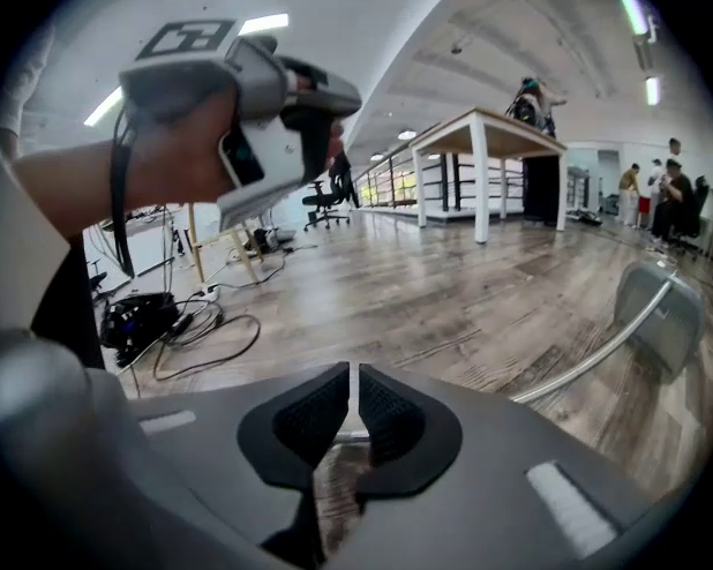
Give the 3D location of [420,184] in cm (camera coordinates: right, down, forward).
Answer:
(70.0, -109.9, 167.6)

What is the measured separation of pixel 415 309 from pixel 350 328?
19.9cm

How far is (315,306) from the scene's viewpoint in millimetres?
604

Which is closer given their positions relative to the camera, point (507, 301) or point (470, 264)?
point (507, 301)

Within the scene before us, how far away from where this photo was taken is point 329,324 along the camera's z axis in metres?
0.497

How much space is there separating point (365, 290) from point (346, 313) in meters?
0.149

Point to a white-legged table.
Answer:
(481, 129)

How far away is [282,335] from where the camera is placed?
479 millimetres

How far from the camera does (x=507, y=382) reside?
237 millimetres

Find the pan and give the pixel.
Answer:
(666, 319)

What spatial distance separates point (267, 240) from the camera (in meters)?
1.770

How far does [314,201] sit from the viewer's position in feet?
9.670

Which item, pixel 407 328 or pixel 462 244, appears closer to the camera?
pixel 407 328

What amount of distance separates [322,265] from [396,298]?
1.838ft

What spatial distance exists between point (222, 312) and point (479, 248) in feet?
4.602

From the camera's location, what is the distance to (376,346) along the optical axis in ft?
1.292

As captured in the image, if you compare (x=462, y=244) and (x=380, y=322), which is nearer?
(x=380, y=322)

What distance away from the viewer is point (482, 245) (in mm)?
971

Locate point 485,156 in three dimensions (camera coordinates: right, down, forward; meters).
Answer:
(0.839, -0.831, 0.815)
